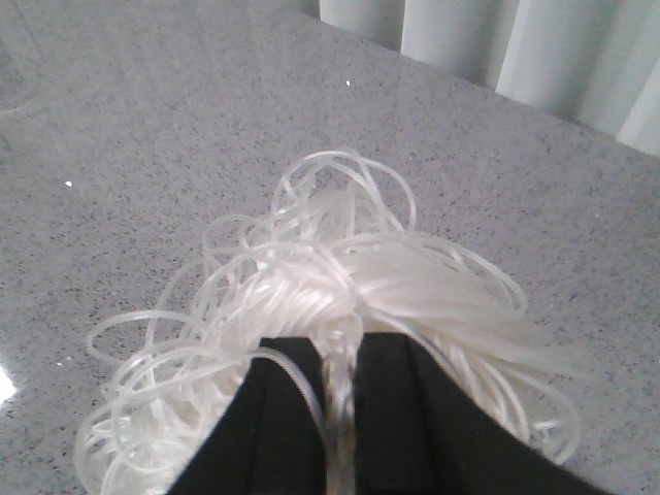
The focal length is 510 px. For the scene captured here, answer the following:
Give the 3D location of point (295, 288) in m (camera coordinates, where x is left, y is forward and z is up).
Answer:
(0.009, 0.138, -0.014)

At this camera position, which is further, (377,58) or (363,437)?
(377,58)

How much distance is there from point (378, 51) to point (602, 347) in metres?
0.408

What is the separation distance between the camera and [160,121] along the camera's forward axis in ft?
1.744

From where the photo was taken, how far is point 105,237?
1.416 ft

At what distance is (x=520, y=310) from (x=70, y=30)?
0.646 m

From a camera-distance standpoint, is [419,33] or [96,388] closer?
[96,388]

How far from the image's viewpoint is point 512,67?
1.691ft

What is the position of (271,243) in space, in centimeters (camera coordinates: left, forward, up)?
(1.6, 14.7, -0.2)

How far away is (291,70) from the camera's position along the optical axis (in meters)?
0.584

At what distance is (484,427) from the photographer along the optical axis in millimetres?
77

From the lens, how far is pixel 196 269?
0.406m

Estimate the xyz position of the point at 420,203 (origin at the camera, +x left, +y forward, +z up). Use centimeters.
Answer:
(-8.1, 44.0, 2.8)

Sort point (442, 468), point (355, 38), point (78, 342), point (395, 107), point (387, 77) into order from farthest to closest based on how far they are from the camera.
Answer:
point (355, 38) → point (387, 77) → point (395, 107) → point (78, 342) → point (442, 468)

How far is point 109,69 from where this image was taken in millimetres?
600

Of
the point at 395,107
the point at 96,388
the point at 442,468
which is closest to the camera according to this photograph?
the point at 442,468

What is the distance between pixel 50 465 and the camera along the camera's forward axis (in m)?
0.313

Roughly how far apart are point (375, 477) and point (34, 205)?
477mm

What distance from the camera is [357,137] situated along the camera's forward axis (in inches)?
19.75

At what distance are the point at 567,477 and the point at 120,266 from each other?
39.6 centimetres
